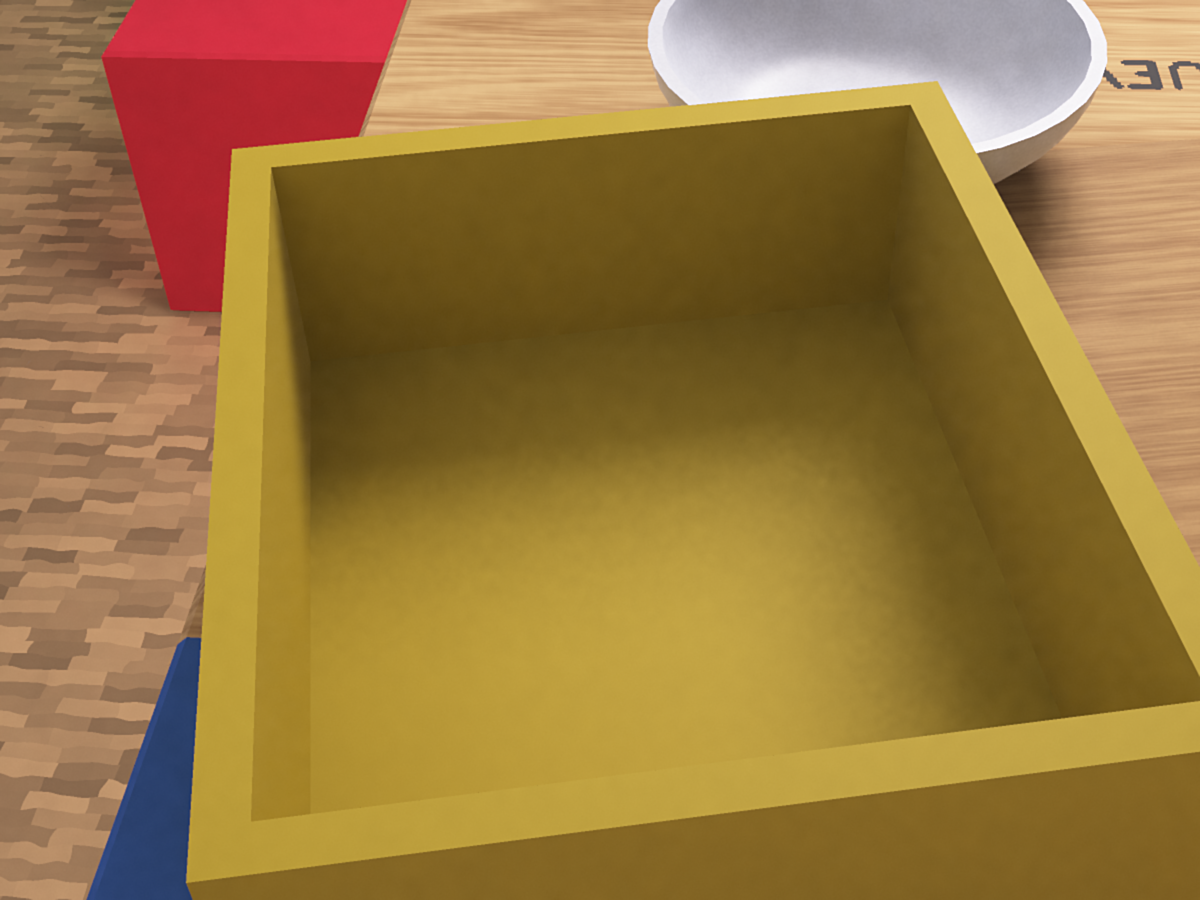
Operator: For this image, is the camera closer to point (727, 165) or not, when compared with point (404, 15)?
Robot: Yep
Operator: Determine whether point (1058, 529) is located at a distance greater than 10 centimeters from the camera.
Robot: Yep
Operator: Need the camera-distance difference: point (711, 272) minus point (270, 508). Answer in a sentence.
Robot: Along the depth axis, point (711, 272) lies beyond point (270, 508) by 7.7 centimeters.
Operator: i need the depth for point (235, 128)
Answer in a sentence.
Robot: Point (235, 128) has a depth from the camera of 149.6 centimeters.
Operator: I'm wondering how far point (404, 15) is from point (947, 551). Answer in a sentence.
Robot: Point (404, 15) lies at a distance from point (947, 551) of about 21.8 centimeters.
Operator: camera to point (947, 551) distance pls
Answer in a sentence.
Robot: The distance between the lens and point (947, 551) is 26.4 centimeters.
